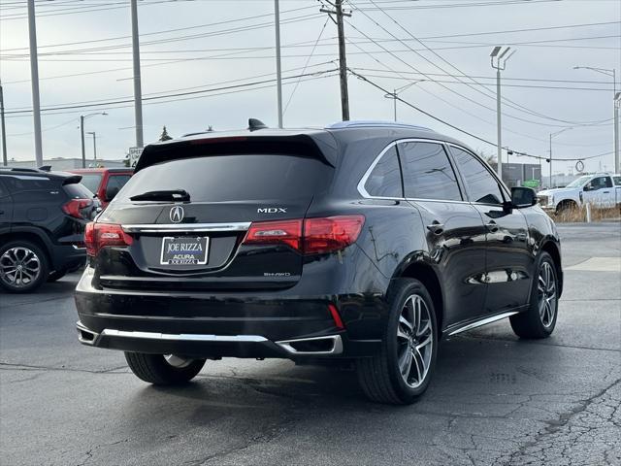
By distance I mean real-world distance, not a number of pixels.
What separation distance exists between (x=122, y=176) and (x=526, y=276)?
1156cm

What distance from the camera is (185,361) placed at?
6.09 metres

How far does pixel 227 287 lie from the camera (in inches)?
184

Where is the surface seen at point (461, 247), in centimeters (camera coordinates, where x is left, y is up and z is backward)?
(-110, -10, -599)

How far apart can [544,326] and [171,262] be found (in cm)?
409

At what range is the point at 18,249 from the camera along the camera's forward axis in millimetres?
12117

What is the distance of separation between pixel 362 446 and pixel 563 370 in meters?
2.41

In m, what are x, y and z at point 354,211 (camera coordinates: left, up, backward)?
(-0.26, 0.13, -4.82)

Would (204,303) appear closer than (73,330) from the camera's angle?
Yes

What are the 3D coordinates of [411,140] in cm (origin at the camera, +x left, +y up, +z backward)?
(-73, 66, -591)

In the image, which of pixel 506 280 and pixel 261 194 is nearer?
pixel 261 194

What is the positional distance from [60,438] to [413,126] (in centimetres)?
325

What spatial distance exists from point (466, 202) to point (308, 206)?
6.77ft

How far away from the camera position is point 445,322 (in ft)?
18.9

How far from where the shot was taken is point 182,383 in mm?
6082

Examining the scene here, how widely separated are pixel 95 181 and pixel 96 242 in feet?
41.2

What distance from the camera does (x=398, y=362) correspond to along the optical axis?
16.8 feet

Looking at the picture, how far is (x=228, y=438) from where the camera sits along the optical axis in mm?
4688

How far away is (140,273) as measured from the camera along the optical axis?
4.95 meters

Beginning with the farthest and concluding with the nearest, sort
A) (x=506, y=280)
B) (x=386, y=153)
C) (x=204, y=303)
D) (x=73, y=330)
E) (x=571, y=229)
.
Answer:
1. (x=571, y=229)
2. (x=73, y=330)
3. (x=506, y=280)
4. (x=386, y=153)
5. (x=204, y=303)

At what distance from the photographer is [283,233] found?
4.64m

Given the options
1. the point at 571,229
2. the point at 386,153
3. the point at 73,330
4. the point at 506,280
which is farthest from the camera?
the point at 571,229

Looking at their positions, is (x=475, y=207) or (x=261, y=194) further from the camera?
(x=475, y=207)
